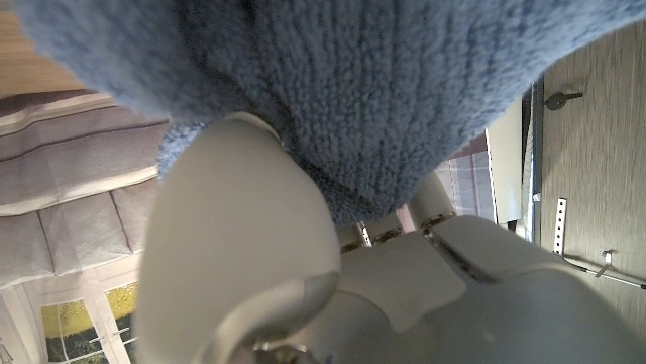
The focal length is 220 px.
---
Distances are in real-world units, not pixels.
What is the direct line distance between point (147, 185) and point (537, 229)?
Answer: 229.7 cm.
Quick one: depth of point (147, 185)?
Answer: 54.8 cm.
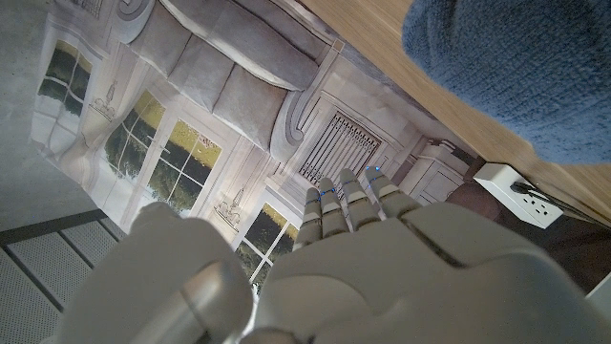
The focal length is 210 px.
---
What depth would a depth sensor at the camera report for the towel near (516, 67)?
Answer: 13.6 cm.
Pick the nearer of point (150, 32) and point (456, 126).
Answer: Point (456, 126).
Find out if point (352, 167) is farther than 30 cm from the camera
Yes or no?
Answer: Yes.
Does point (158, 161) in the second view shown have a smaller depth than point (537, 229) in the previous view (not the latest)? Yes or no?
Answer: Yes.
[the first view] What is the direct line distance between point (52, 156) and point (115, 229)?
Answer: 19.5 cm.
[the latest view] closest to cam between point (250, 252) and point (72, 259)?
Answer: Point (250, 252).
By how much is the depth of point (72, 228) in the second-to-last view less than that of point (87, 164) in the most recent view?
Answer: 21.4 cm.
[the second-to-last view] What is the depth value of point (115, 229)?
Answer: 53.3 cm.
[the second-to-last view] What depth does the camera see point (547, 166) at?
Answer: 149.6 cm.
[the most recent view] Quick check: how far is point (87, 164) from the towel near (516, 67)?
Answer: 105.4 cm.
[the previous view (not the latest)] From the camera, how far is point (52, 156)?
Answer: 50.5 cm.
